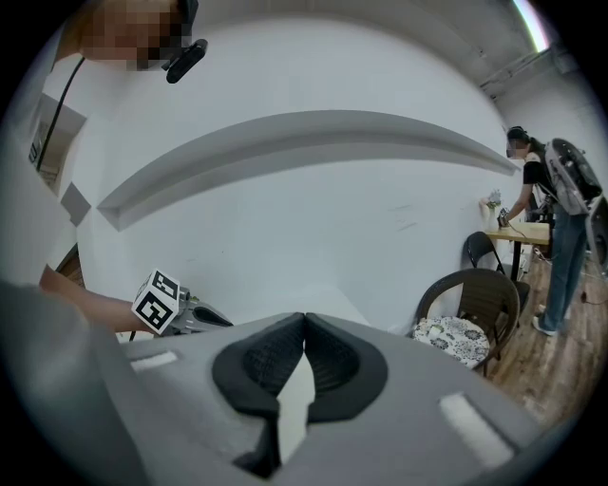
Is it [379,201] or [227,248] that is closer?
[227,248]

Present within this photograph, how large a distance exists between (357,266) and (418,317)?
1.818 feet

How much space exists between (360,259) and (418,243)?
15.03 inches

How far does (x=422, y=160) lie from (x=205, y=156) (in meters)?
1.179

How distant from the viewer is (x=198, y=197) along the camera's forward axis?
1.826ft

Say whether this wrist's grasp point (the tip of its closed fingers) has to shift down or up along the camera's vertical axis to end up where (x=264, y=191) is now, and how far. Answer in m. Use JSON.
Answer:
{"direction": "up", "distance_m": 0.268}

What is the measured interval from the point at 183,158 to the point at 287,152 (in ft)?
1.546

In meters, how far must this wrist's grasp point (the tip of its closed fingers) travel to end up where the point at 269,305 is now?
0.590

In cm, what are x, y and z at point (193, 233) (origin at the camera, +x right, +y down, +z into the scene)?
(-51.8, -3.7, 56.5)

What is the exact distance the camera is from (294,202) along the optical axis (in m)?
0.603

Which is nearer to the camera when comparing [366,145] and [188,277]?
[188,277]

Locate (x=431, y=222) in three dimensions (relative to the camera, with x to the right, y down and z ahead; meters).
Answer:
(0.752, -0.110, 0.687)

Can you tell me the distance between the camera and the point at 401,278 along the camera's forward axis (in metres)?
0.682

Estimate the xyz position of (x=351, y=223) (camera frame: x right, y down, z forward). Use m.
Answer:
(0.209, -0.080, 0.634)

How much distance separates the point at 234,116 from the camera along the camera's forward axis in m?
0.399

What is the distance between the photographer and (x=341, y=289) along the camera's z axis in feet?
2.127

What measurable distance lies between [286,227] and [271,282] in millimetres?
253

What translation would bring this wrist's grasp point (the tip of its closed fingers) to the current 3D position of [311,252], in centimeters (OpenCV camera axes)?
(3.2, -0.5, 51.7)

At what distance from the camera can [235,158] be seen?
1.845ft

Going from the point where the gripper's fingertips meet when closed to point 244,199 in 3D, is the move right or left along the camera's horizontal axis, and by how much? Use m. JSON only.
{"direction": "left", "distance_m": 0.256}

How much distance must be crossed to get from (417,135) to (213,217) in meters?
1.222

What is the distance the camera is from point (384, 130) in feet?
1.939

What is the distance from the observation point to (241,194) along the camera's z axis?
0.578 metres

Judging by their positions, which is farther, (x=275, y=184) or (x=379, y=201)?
(x=379, y=201)

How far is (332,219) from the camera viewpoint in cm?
62.4
